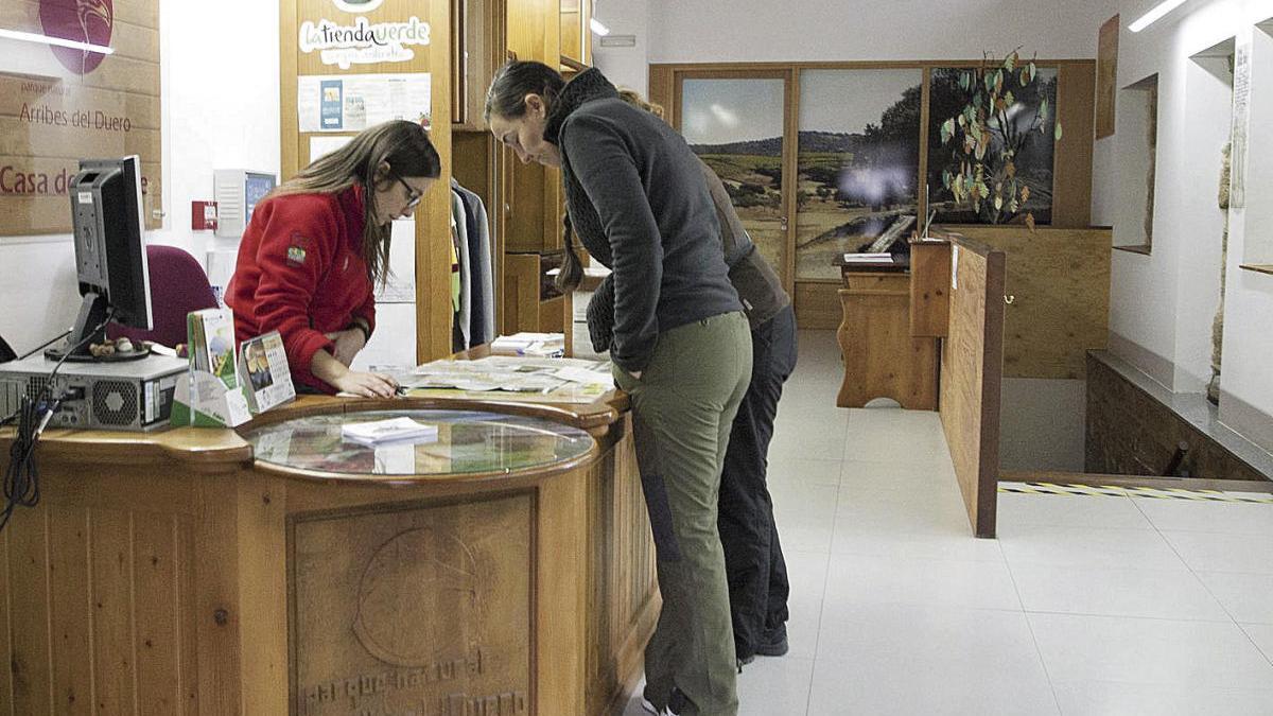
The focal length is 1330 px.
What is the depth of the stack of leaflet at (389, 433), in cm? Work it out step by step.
Edge pixels: (341, 435), (438, 428)
Physical span ≈ 19.9 cm
Apparent span = √((438 - 341)² + (435 - 428)²) = 97 px
Depth = focal length · physical span / apparent span = 1330 · 19.9 / 97 = 272.9 cm
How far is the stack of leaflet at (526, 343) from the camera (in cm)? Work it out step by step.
Edge pixels: (490, 343), (564, 345)
Physical span ≈ 23.3 cm
Apparent span = √((564 - 490)² + (345 - 343)²) = 74 px
Depth = focal length · physical span / apparent span = 1330 · 23.3 / 74 = 418.8 cm
